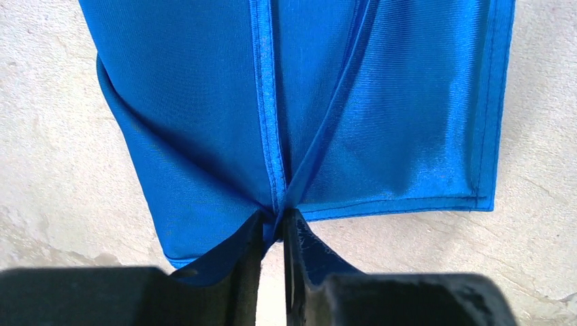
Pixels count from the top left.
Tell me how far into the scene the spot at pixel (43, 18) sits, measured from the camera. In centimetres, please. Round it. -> 12 centimetres
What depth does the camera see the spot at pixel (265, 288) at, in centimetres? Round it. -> 20 centimetres
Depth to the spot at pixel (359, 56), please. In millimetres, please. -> 116 millimetres
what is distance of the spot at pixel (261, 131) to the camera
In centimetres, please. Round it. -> 13 centimetres
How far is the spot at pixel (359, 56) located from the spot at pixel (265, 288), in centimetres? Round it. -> 16 centimetres
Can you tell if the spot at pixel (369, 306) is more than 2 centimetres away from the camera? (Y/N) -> Y
